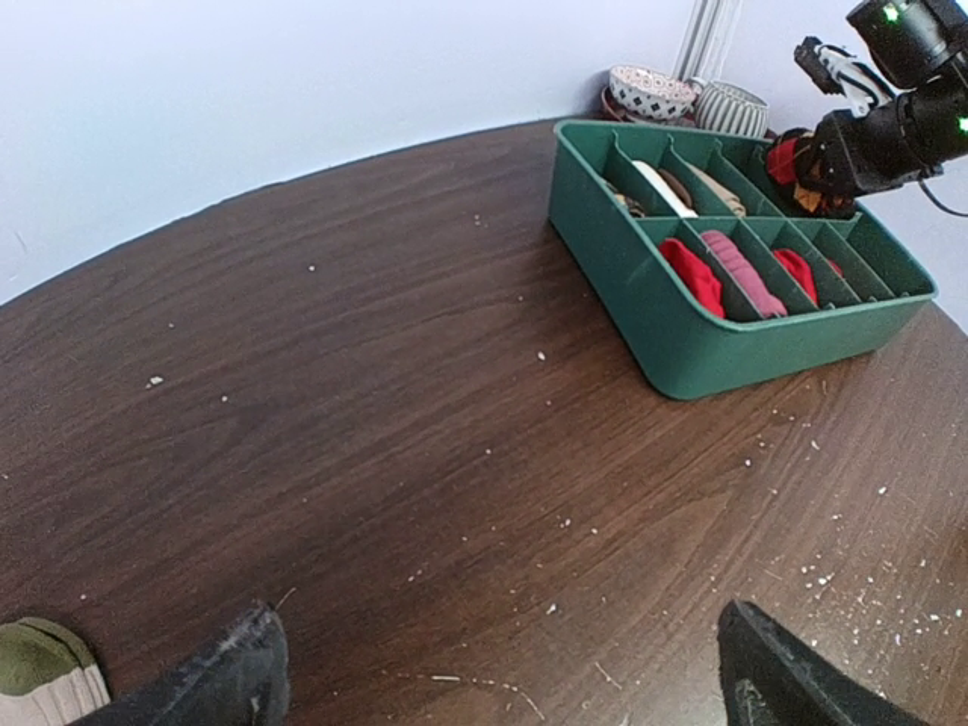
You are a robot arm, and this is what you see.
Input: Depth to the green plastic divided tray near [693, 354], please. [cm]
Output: 27.4
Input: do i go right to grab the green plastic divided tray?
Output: Yep.
